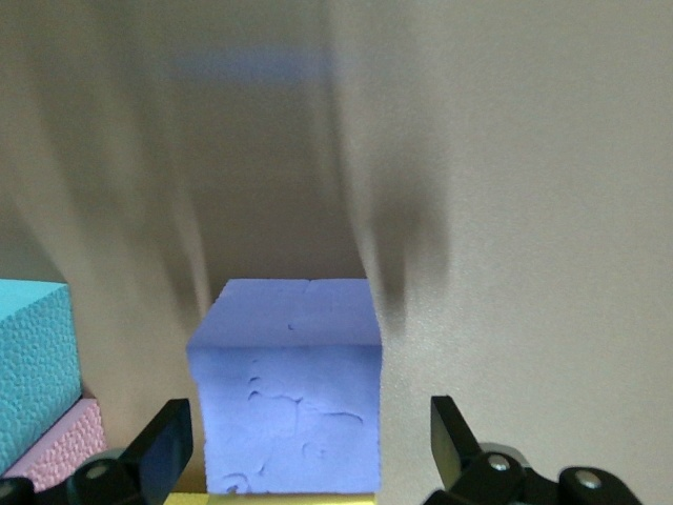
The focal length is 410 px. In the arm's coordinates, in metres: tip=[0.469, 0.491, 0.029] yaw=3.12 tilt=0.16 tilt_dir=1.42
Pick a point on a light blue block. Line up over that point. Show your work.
Light blue block: at (40, 386)
Spot straight below the gripper: (312, 402)
Gap right in the picture ≈ -0.117 m
Gap up in the picture ≈ 0.001 m
Picture right, in the arm's axes = (cos(yaw), sin(yaw)) = (cos(3.12), sin(3.12)) = (-1.000, 0.022)
Picture up, in the arm's axes = (-sin(yaw), cos(yaw)) = (-0.022, -1.000)
Move = gap right · picture right + gap up · picture up = -0.117 · (-1.000, 0.022) + 0.001 · (-0.022, -1.000) = (0.117, -0.004) m
Goal = tip + move = (0.469, 0.491) + (0.117, -0.004) = (0.586, 0.487) m
Length of the move = √(0.117² + (-0.004)²) = 0.117 m
Lined up before moving (within 0.02 m)? 0.117 ≥ 0.02, so no
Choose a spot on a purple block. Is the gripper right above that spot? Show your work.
Purple block: at (284, 352)
Spot straight below the gripper: (312, 402)
Gap right in the picture ≈ -0.006 m
Gap up in the picture ≈ 0.038 m
Picture right, in the arm's axes = (cos(yaw), sin(yaw)) = (cos(3.12), sin(3.12)) = (-1.000, 0.022)
Picture up, in the arm's axes = (-sin(yaw), cos(yaw)) = (-0.022, -1.000)
Move = gap right · picture right + gap up · picture up = -0.006 · (-1.000, 0.022) + 0.038 · (-0.022, -1.000) = (0.005, -0.038) m
Goal = tip + move = (0.469, 0.491) + (0.005, -0.038) = (0.474, 0.453) m
Length of the move = √(0.005² + (-0.038)²) = 0.038 m
Lined up (within 0.02 m)? 0.038 ≥ 0.02, so no
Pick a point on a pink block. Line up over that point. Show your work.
Pink block: at (76, 437)
Spot straight below the gripper: (312, 402)
Gap right in the picture ≈ -0.112 m
Gap up in the picture ≈ -0.029 m
Picture right, in the arm's axes = (cos(yaw), sin(yaw)) = (cos(3.12), sin(3.12)) = (-1.000, 0.022)
Picture up, in the arm's axes = (-sin(yaw), cos(yaw)) = (-0.022, -1.000)
Move = gap right · picture right + gap up · picture up = -0.112 · (-1.000, 0.022) + (-0.029) · (-0.022, -1.000) = (0.113, 0.027) m
Goal = tip + move = (0.469, 0.491) + (0.113, 0.027) = (0.582, 0.518) m
Length of the move = √(0.113² + 0.027²) = 0.116 m
Lined up before moving (within 0.02 m)? 0.116 ≥ 0.02, so no
